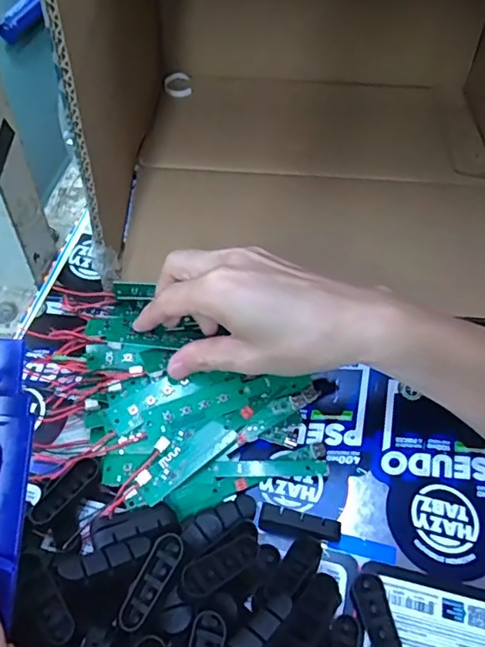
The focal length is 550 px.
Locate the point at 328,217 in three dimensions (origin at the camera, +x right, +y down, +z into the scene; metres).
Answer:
(0.080, -0.099, 0.518)

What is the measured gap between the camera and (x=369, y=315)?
305 mm

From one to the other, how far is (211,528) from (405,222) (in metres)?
0.328

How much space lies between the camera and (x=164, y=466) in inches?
13.51

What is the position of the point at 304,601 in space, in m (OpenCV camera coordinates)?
(0.033, 0.149, 0.302)

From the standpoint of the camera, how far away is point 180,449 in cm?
34.9

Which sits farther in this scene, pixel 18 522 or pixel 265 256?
pixel 265 256

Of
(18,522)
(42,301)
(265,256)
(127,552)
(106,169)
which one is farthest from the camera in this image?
(106,169)

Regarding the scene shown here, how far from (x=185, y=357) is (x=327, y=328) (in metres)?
0.096

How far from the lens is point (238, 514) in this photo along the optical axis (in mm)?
337

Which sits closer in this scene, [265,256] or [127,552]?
[127,552]

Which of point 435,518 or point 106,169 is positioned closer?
point 435,518

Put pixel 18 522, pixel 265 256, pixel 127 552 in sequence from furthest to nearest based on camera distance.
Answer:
1. pixel 265 256
2. pixel 127 552
3. pixel 18 522

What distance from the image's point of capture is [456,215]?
0.507 meters

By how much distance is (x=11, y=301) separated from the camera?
0.442 m

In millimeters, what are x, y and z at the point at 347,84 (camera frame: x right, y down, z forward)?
(120, -275, 634)

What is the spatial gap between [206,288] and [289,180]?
0.824 feet

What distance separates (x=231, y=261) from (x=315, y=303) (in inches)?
2.17

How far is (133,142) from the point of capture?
52.0 cm

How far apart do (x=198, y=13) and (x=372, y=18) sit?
0.590 feet

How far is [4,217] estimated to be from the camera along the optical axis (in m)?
0.382

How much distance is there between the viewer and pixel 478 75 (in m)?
0.596

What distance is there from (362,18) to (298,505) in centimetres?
48.9
